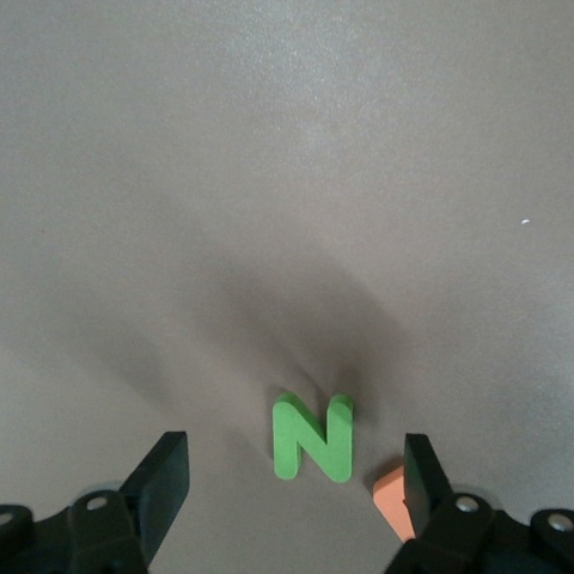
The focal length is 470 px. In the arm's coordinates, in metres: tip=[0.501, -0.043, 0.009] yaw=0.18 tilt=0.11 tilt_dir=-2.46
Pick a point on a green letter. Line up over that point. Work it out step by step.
Green letter: pixel (298, 431)
Where the gripper would land: (299, 452)
Gap right in the picture ≈ 0.000 m
Gap up in the picture ≈ 0.009 m
Picture right, in the arm's axes = (cos(yaw), sin(yaw)) = (cos(0.18), sin(0.18)) = (0.984, 0.179)
Picture up, in the arm's axes = (-sin(yaw), cos(yaw)) = (-0.179, 0.984)
Move = gap right × picture right + gap up × picture up = 0.000 × (0.984, 0.179) + 0.009 × (-0.179, 0.984) = (-0.002, 0.009) m
New position = tip + move = (0.501, -0.043) + (-0.002, 0.009) = (0.499, -0.034) m
Length of the move = √((-0.002)² + 0.009²) = 0.009 m
Lined up before moving (within 0.02 m)? 0.009 < 0.02, so yes
